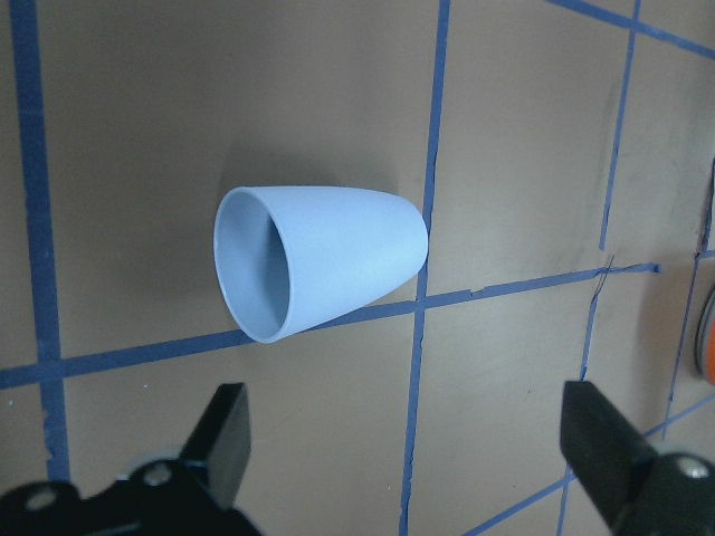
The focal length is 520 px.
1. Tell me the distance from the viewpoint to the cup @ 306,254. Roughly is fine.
9 in
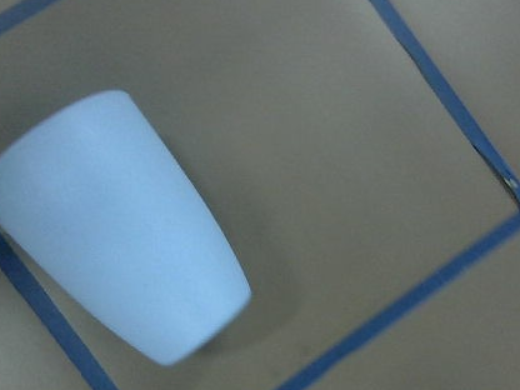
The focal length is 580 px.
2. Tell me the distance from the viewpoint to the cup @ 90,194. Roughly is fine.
9 in
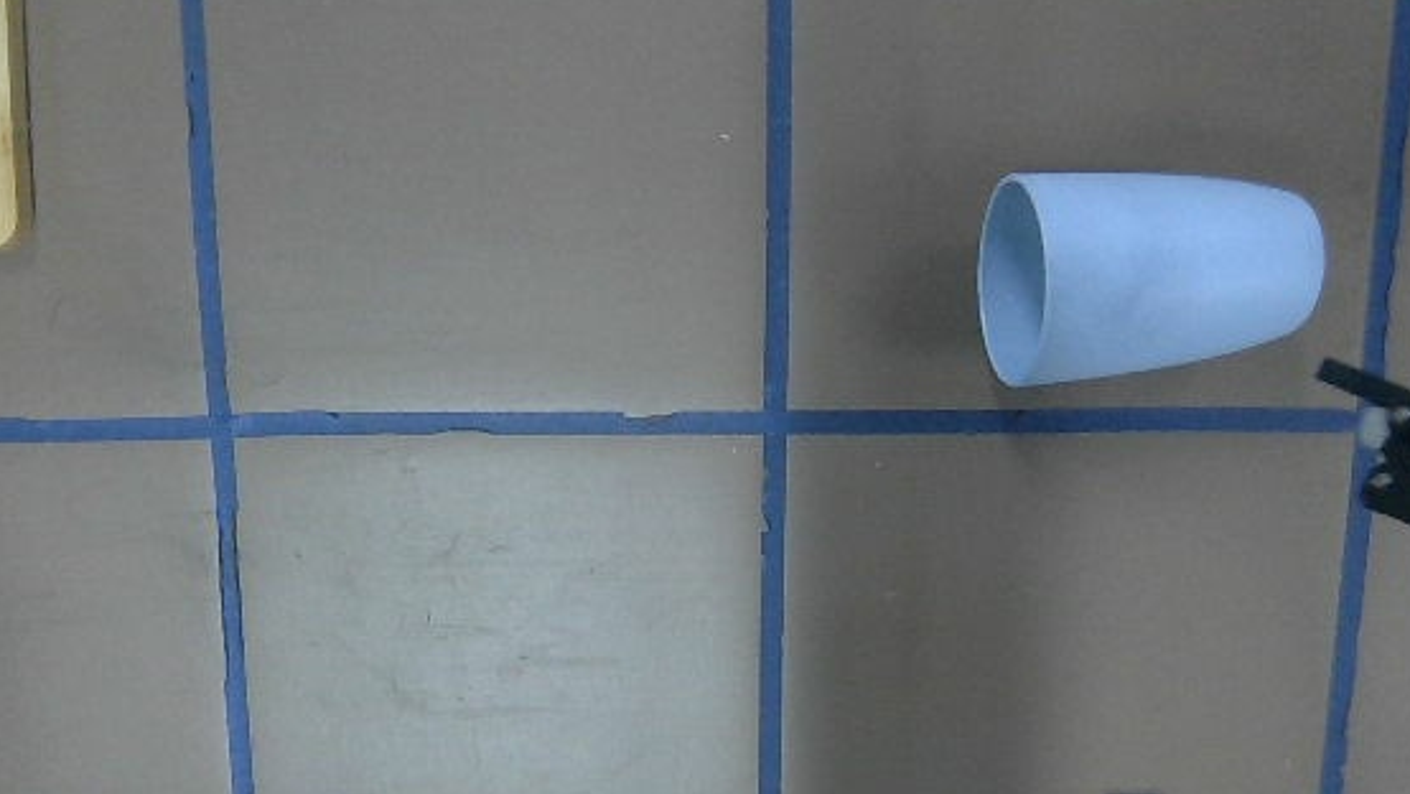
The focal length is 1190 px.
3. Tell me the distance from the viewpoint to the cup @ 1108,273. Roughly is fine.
16 in
